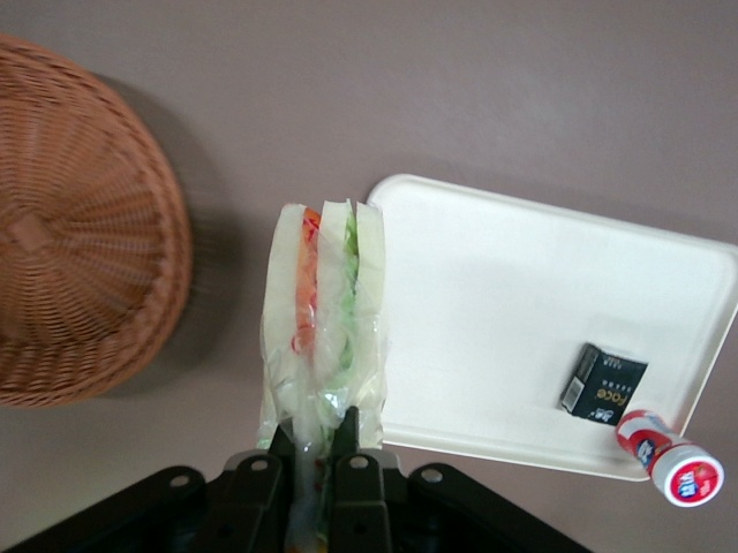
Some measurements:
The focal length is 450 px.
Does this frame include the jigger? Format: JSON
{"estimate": false}
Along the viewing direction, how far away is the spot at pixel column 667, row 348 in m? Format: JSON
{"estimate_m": 0.450}
